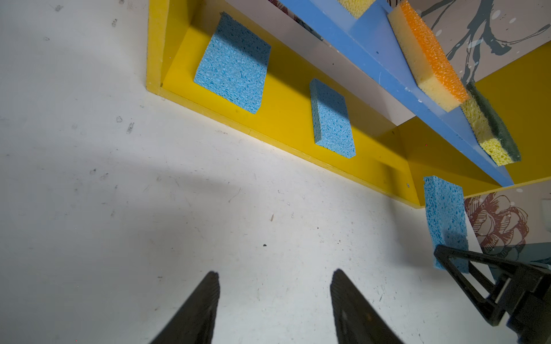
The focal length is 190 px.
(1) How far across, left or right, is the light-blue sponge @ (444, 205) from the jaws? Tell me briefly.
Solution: I'd say 9.3 inches to the right.
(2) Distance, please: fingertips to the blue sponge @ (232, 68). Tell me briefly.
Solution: 8.4 inches from the fingertips.
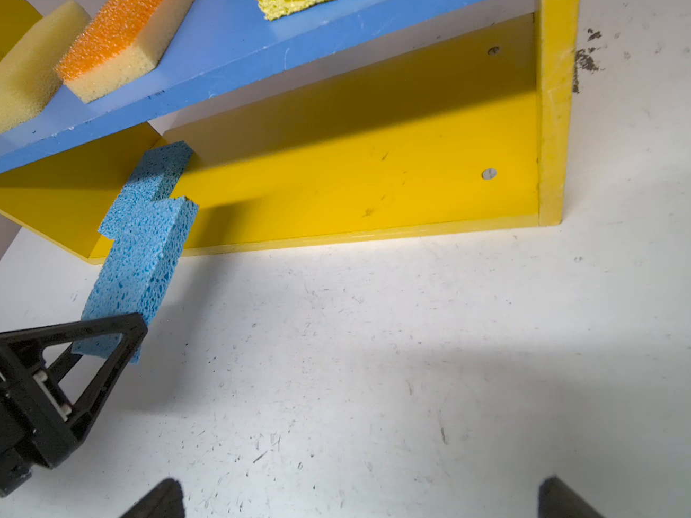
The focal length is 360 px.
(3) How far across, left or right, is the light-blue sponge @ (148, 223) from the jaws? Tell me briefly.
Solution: I'd say 6.7 inches to the left.
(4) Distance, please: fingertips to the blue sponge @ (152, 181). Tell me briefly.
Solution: 17.1 inches from the fingertips.
